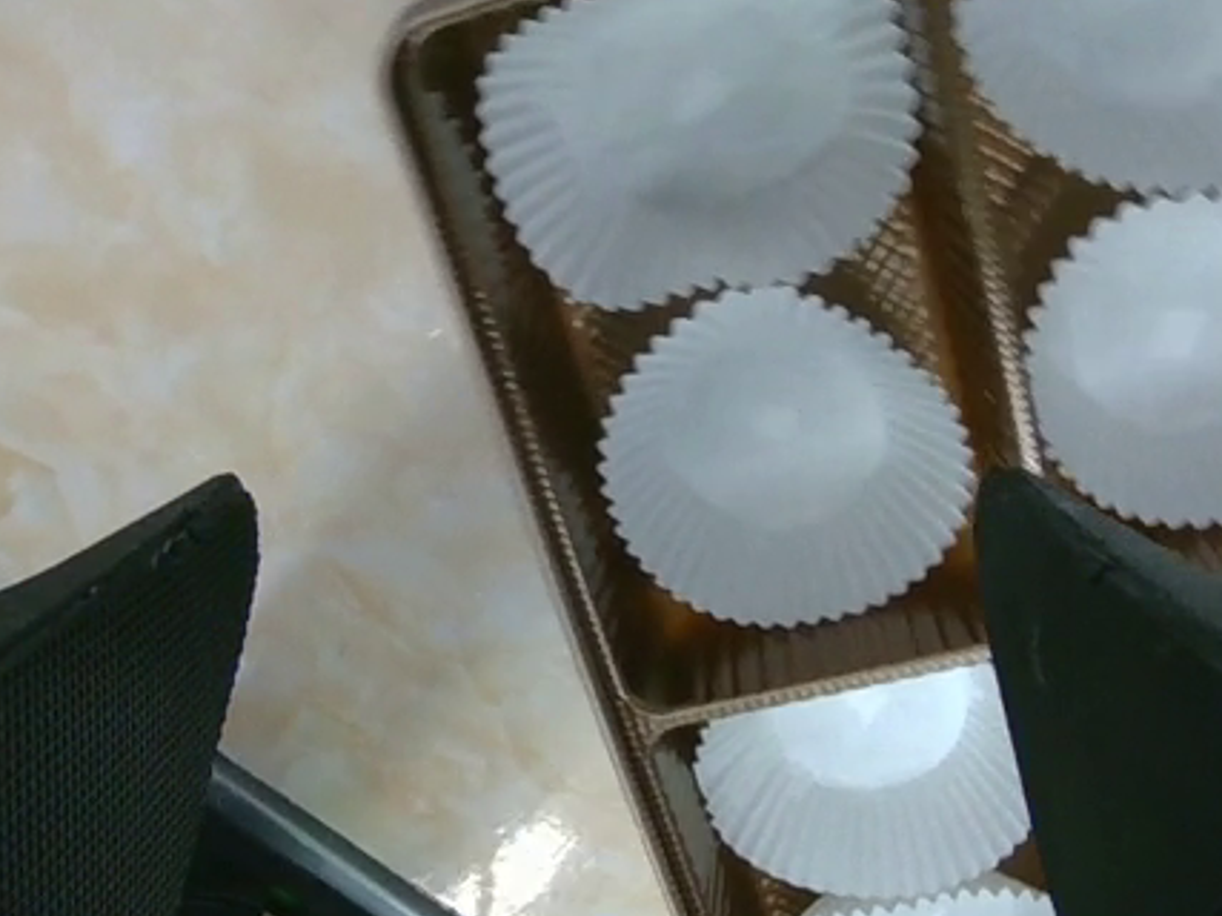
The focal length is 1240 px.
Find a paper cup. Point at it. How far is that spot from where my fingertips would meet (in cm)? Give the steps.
Where the fingertips would meet: at (615, 502), depth ≈ 14.9 cm
Paper cup: at (785, 439), depth ≈ 27.3 cm
Ahead = object depth - fingertip depth = 27.3 - 14.9 = 12.4 cm
Right of the fingertips ≈ 3.7 cm
Down from the fingertips ≈ 0.2 cm
Distance = sqrt(ahead^2 + right^2 + down^2) = sqrt(12.4^2 + 3.7^2 + 0.2^2) = 12.9 cm
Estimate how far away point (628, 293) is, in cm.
26.2
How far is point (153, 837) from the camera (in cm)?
11.5
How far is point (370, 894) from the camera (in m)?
0.35
